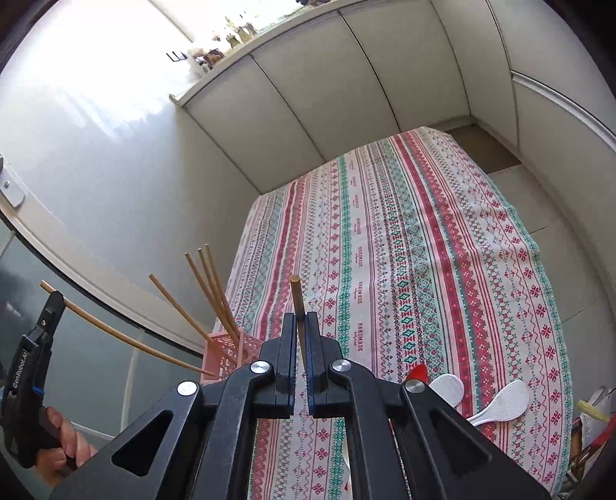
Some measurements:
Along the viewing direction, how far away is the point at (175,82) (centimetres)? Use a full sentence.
The point at (175,82) sits 81.3 centimetres from the camera.
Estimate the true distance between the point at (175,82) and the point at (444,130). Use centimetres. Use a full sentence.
The vector from the point at (175,82) to the point at (444,130) has a length of 137.5 centimetres.
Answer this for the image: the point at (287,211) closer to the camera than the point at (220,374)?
no
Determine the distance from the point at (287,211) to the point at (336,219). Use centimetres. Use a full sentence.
The distance from the point at (287,211) to the point at (336,219) is 16.2 centimetres.
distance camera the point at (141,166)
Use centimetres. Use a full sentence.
The camera is separated from the point at (141,166) by 62.4 centimetres.
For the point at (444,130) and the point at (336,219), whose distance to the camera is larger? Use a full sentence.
Between the point at (444,130) and the point at (336,219), the object deeper in the scene is the point at (444,130).
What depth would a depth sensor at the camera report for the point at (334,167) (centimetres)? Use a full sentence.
Relative to the camera, the point at (334,167) sits at a depth of 59.5 centimetres.
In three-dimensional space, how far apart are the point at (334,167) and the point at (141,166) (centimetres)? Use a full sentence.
The real-world distance between the point at (334,167) and the point at (141,166) is approximately 63.9 centimetres.
